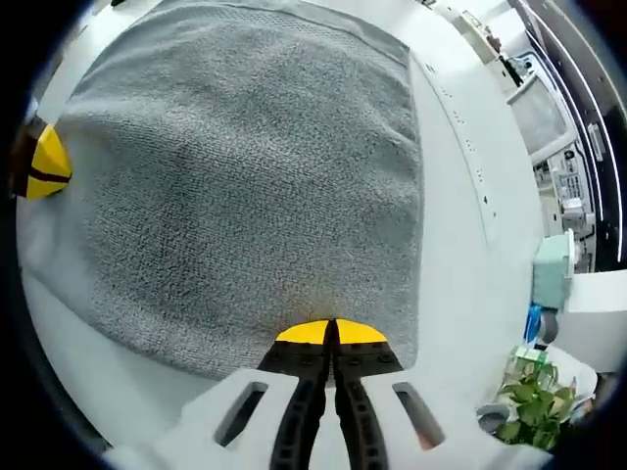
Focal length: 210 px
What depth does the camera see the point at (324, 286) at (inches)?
About 4.3in from the camera.

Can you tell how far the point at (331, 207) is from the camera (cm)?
Close to 11.6cm.

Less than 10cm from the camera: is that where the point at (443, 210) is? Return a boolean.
False

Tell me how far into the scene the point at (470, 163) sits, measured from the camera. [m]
0.198m from the camera.

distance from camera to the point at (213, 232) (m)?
It's roughly 0.091m from the lens.

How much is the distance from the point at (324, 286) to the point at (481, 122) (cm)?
I'd say 35.9cm.

